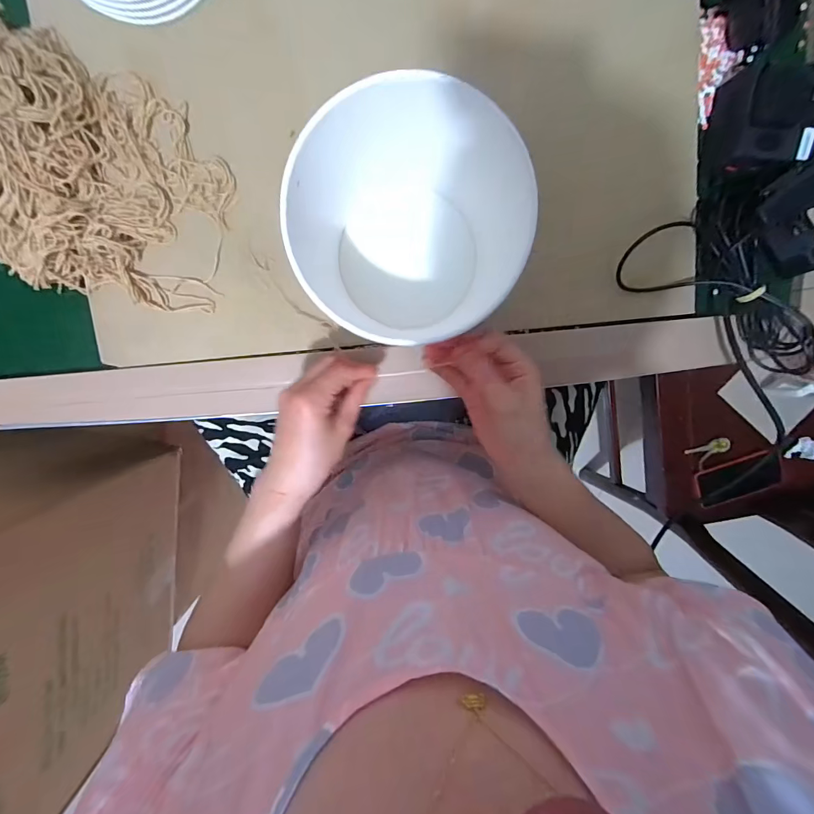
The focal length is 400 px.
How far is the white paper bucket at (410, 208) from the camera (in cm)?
31.9
